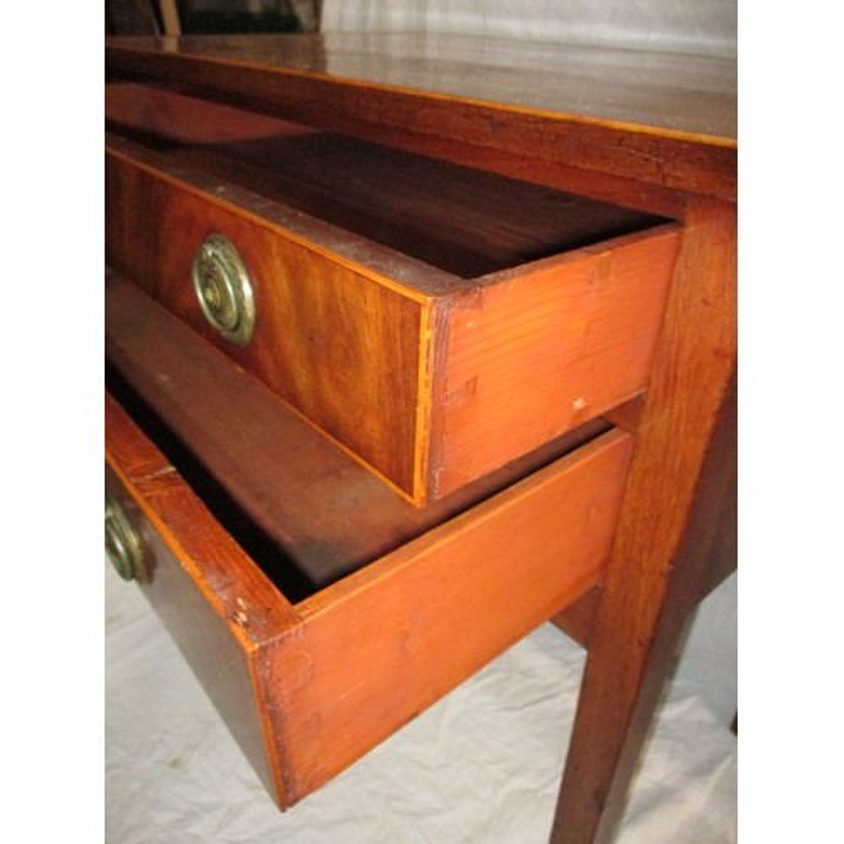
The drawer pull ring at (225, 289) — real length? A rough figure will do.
Approximately 68 millimetres
